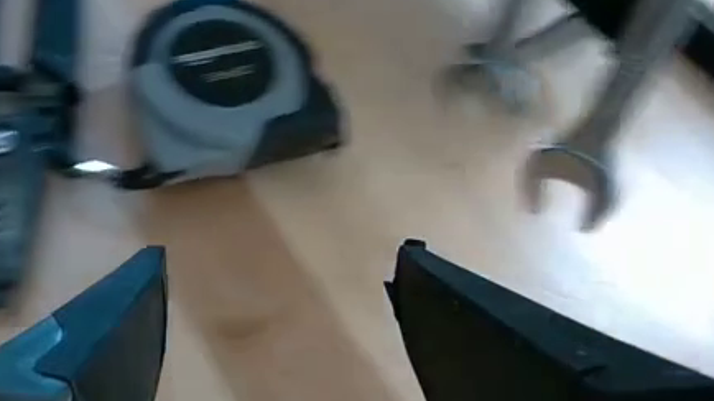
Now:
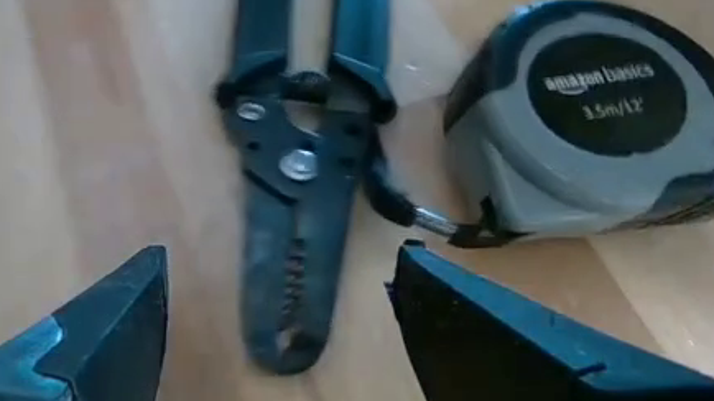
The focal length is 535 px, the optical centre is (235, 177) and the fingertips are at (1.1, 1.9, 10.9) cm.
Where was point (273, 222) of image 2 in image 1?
out of view
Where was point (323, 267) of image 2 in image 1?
[17, 222]
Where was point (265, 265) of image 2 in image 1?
out of view
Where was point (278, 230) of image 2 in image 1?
out of view
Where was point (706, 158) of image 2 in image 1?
[291, 103]
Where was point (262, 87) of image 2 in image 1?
out of view
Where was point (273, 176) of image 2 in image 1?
out of view
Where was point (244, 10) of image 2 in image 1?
out of view
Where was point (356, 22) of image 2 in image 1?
[48, 22]
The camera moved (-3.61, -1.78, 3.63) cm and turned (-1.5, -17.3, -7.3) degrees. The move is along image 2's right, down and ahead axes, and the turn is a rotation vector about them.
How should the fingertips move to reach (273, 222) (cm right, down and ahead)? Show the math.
Match in image 1: out of view, so can't triangulate
Estimated depth ≈ 13.1 cm
Right of the camera = (x - centre x) · depth / focal length = (273 - 235) · 13.1 / 535 = 0.9 cm
Down from the camera = (y - centre y) · depth / focal length = (222 - 177) · 13.1 / 535 = 1.1 cm
Offset = (right, down, depth) - fingertips = (0.9, 1.1, 13.1) - (1.1, 1.9, 10.9) = (-0.2, -0.8, 2.2) cm
Between the fingers? no
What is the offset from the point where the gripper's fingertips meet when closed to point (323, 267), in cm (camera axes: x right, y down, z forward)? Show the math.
Match in image 1: (17, 222)
Lens distortion: small
Without the rotation = (17, 222) rotated by (1.5, 17.3, 7.3) degrees = (186, 189)
Parallax in x = 186 - 323 = -137 px
Pixels from centre = 186 - 235 = -49 px
Depth = (focal length · move right - pixels from centre · move ahead) / parallax = (535 · (-3.61) - (-49) · 3.63) / (-137) = (-1931.35 - (-177.87)) / (-137) = -1753.48 / (-137) = 12.8 cm
Right of the camera = (x - centre x) · depth / focal length = (323 - 235) · 12.8 / 535 = 2.1 cm
Down from the camera = (y - centre y) · depth / focal length = (267 - 177) · 12.8 / 535 = 2.2 cm
Offset = (right, down, depth) - fingertips = (2.1, 2.2, 12.8) - (1.1, 1.9, 10.9) = (1.0, 0.3, 1.9) cm
Between the fingers? no
